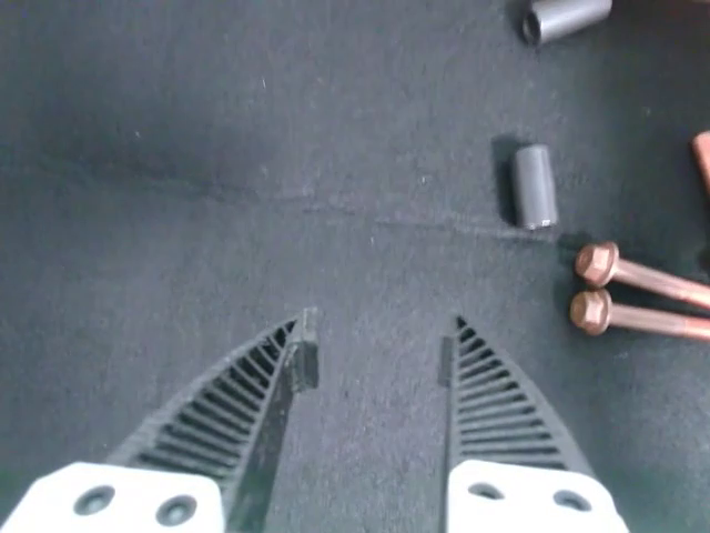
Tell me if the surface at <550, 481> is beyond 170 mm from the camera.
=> No.
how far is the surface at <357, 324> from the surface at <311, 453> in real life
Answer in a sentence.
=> Measured point to point, the surface at <311, 453> and the surface at <357, 324> are 59 mm apart.
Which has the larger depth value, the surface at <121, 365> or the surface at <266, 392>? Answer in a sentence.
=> Of the surface at <121, 365> and the surface at <266, 392>, the more distant from the viewpoint is the surface at <121, 365>.
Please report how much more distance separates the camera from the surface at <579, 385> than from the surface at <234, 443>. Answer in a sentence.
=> The extra depth of the surface at <579, 385> over the surface at <234, 443> is 132 mm.
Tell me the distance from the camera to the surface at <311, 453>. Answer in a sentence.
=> Along the camera's viewing axis, the surface at <311, 453> is 219 mm out.
